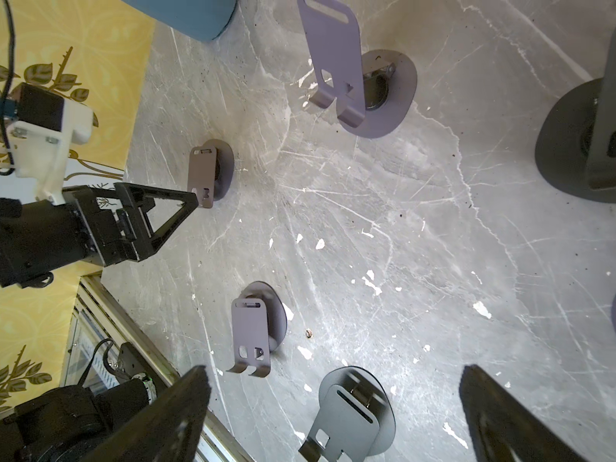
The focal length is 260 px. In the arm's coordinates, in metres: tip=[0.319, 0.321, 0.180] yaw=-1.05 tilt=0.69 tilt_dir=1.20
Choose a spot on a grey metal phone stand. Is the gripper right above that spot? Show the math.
Grey metal phone stand: at (354, 427)
Where the gripper would land: (415, 300)
Gap right in the picture ≈ -0.057 m
Gap up in the picture ≈ -0.118 m
Picture right, in the arm's axes = (cos(yaw), sin(yaw)) = (cos(-1.05), sin(-1.05)) = (0.498, -0.867)
Picture up, in the arm's axes = (-sin(yaw), cos(yaw)) = (0.867, 0.498)
Move = gap right · picture right + gap up · picture up = -0.057 · (0.498, -0.867) + (-0.118) · (0.867, 0.498) = (-0.131, -0.009) m
New position = tip + move = (0.319, 0.321) + (-0.131, -0.009) = (0.188, 0.312) m
Length of the move = √((-0.131)² + (-0.009)²) = 0.131 m
Lined up (within 0.02 m)? 0.131 ≥ 0.02, so no
